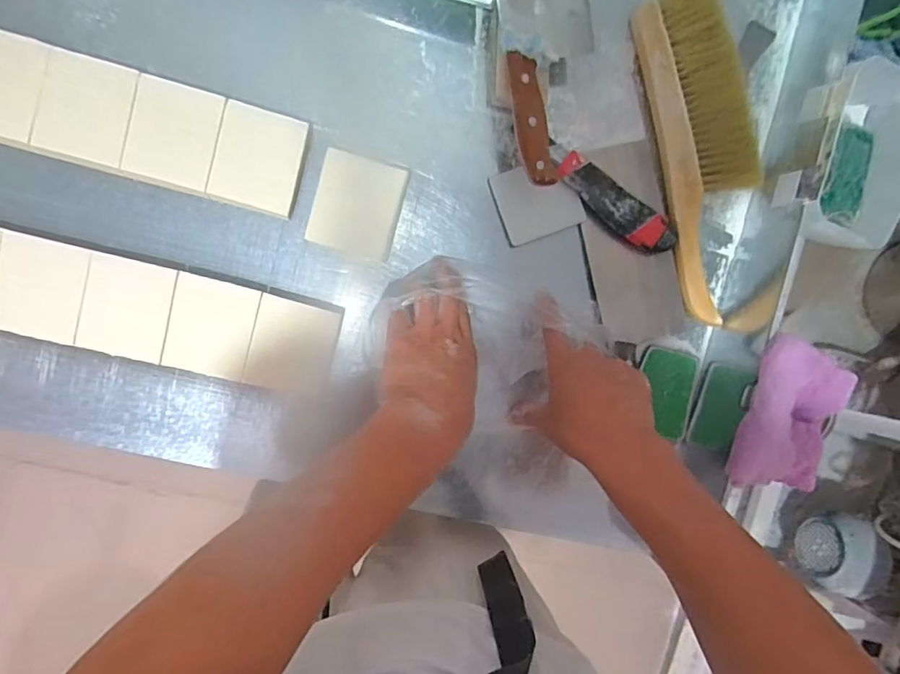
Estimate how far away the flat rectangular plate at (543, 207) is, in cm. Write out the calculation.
Edges: (502, 225), (579, 197)
Actual size ≈ 8.4 cm
Size in the image = √((579 - 502)² + (225 - 197)²) = 82 px
Focal length ≈ 530 px
Distance from the camera = focal length · actual size / size in the image = 530 · 8.4 / 82 = 54.3 cm
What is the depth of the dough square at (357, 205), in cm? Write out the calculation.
Edges: (369, 159), (343, 254)
Actual size ≈ 9.6 cm
Size in the image = √((369 - 343)² + (254 - 159)²) = 98 px
Distance from the camera = focal length · actual size / size in the image = 530 · 9.6 / 98 = 51.9 cm
